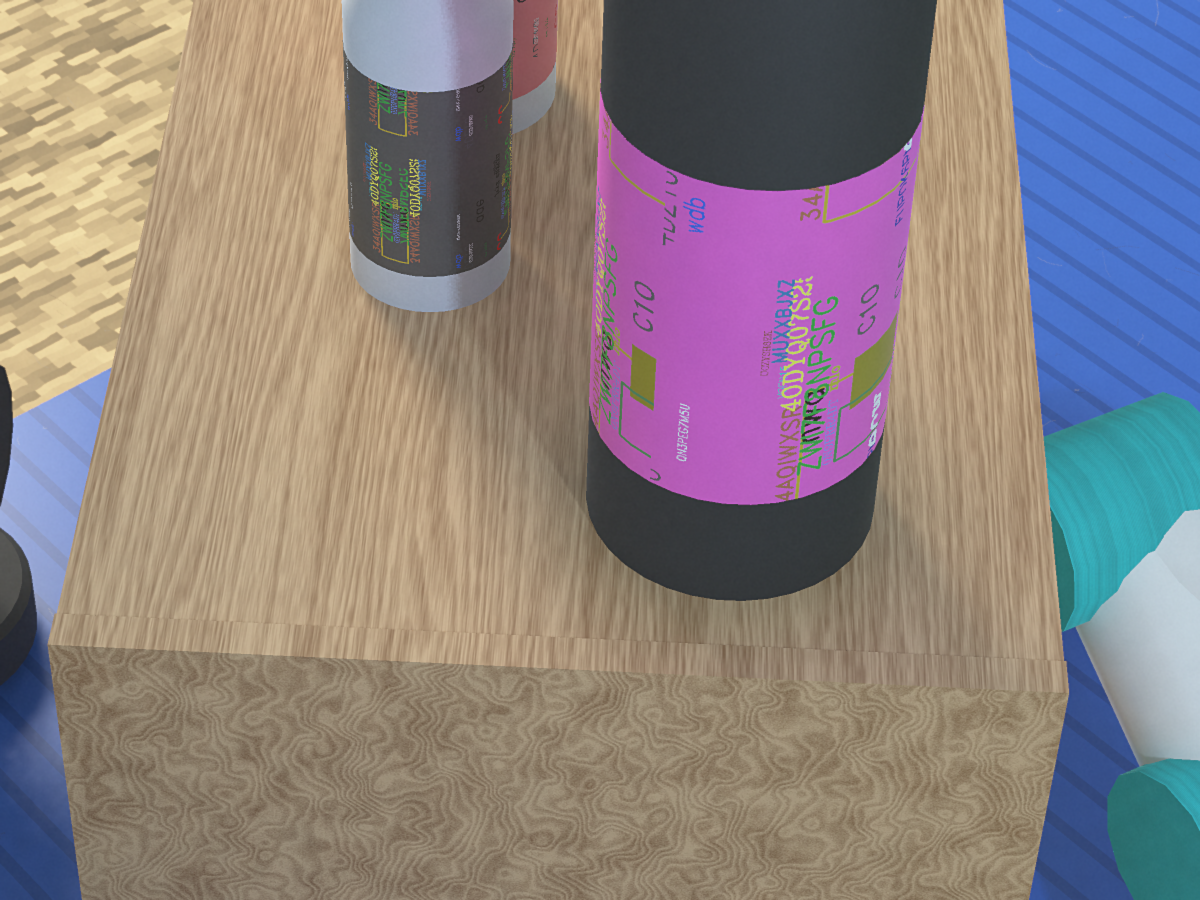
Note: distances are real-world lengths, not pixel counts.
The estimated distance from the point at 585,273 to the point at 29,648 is 52.9 cm.
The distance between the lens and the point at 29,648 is 147.4 cm.
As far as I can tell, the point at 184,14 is 314.8 cm from the camera.
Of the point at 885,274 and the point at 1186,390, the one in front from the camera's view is the point at 885,274.
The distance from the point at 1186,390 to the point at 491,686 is 79.8 cm.
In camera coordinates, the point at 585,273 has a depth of 104.0 cm.
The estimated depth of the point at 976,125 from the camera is 110.3 cm.
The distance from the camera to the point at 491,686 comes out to 91.8 cm.
